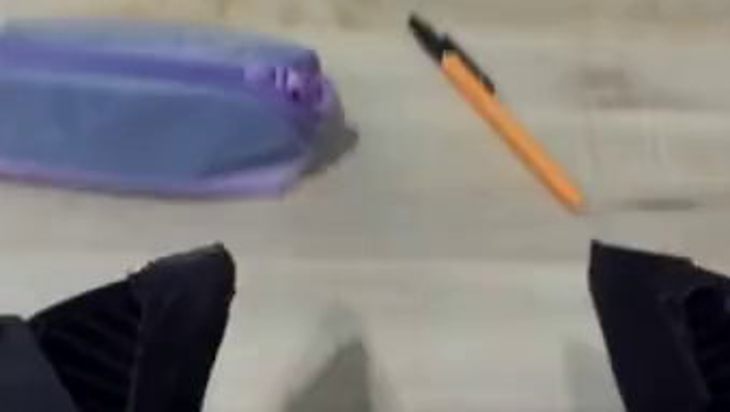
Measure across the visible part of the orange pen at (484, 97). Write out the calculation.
True size ~ 14.6 cm
Edges: (416, 15), (580, 212)
Apparent size = sqrt((580 - 416)**2 + (212 - 15)**2) = 256 px
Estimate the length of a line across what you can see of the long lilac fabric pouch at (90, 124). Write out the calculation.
True size ~ 8.3 cm
Edges: (87, 186), (97, 20)
Apparent size = sqrt((97 - 87)**2 + (186 - 20)**2) = 166 px
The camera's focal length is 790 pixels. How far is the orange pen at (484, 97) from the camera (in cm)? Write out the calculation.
Distance from the camera = focal length * true size / apparent size = 790 * 14.6 / 256 = 45.1 cm
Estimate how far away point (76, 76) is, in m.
0.337
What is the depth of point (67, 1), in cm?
44.8
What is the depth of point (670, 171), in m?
0.437
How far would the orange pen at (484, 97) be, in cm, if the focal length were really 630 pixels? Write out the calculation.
Distance from the camera = focal length * true size / apparent size = 630 * 14.6 / 256 = 35.9 cm
